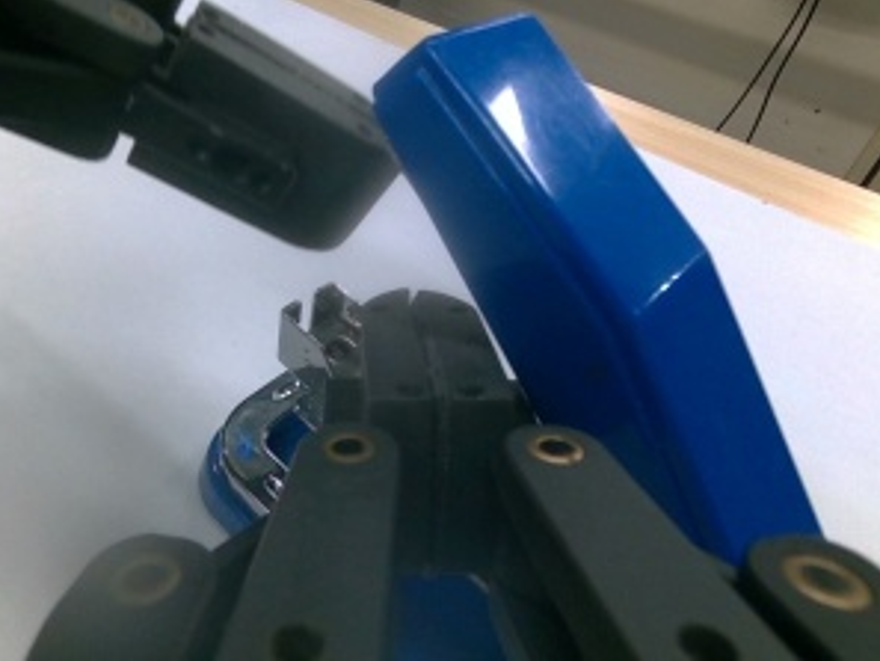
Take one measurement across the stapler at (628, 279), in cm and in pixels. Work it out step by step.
Physical size ≈ 2.7 cm
Opposite edges: (505, 348), (699, 241)
Size in pixels = sqrt((699 - 505)^2 + (348 - 241)^2) = 222 px
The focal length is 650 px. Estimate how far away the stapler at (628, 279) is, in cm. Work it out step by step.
Depth = focal length * physical size / size in pixels = 650 * 2.7 / 222 = 7.9 cm
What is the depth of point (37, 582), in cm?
12.4
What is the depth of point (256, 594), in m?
0.048
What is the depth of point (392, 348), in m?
0.089
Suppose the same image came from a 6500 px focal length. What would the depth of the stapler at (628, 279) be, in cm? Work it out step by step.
Depth = focal length * physical size / size in pixels = 6500 * 2.7 / 222 = 79.1 cm
